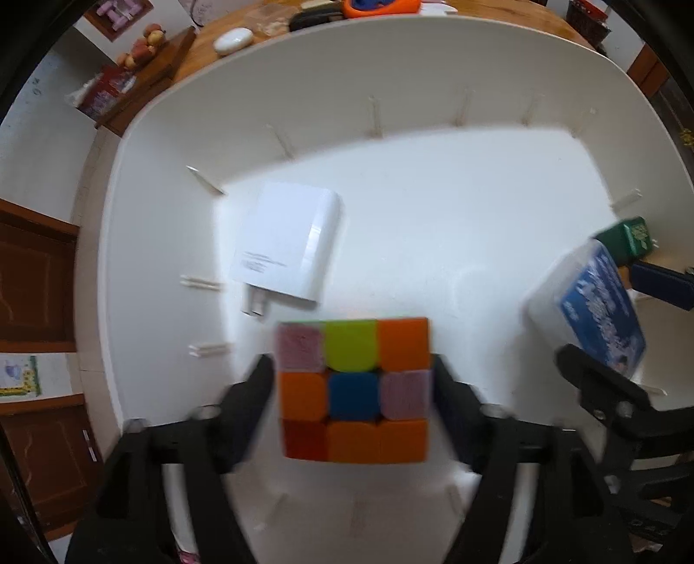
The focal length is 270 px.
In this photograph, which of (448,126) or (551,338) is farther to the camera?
(448,126)

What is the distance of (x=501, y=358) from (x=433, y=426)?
5.3cm

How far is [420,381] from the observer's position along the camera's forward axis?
0.271 feet

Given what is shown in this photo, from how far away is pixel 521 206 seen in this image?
134mm

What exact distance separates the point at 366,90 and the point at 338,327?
119mm

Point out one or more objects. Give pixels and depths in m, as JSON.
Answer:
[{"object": "cube", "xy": [353, 388], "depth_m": 0.085}, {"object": "white tub", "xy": [433, 109], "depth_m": 0.126}]

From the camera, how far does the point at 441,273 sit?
13.7cm

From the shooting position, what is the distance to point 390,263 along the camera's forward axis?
0.463 feet

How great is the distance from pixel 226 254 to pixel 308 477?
0.149m

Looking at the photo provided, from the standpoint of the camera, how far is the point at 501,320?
12.9 cm

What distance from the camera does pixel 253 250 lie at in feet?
0.410

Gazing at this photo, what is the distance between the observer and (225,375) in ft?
0.466

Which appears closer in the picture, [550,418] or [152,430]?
[152,430]

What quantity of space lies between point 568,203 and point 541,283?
0.066 meters

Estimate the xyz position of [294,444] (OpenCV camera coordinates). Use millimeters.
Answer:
(-20, 56, 85)

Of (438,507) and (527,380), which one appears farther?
(527,380)

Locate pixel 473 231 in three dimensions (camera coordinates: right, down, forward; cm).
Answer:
(7.1, -3.3, 13.7)

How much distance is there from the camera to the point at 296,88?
4.00 inches
